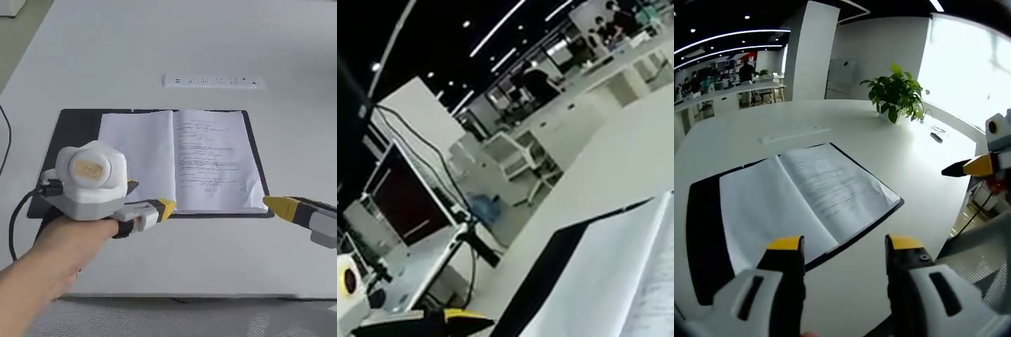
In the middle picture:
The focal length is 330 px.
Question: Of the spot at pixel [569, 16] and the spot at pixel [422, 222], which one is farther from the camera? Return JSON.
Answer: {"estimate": "spot at pixel [569, 16]"}

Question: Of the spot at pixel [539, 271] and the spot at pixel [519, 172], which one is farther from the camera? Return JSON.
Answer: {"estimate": "spot at pixel [519, 172]"}

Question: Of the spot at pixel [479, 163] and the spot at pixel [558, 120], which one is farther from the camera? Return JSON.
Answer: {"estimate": "spot at pixel [479, 163]"}

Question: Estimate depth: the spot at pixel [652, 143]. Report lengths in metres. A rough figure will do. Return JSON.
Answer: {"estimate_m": 0.7}

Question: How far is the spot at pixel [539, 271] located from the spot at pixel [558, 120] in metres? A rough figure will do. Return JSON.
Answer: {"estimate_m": 2.5}

